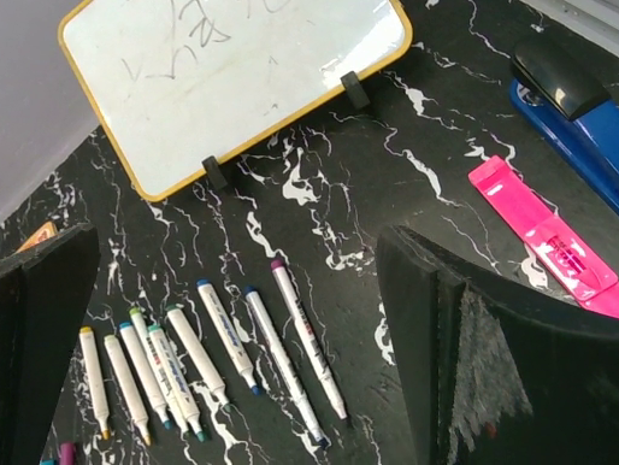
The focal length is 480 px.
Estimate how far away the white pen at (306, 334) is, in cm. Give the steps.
Physical size ≈ 12.7 cm
Endpoints: (274, 262), (344, 419)
Size in the image = √((344 − 274)² + (419 − 262)²) = 172 px
Depth = focal length × physical size ÷ size in the image = 480 × 12.7 ÷ 172 = 35.4 cm
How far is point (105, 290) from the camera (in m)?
0.504
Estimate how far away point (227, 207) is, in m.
0.457
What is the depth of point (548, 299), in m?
0.086
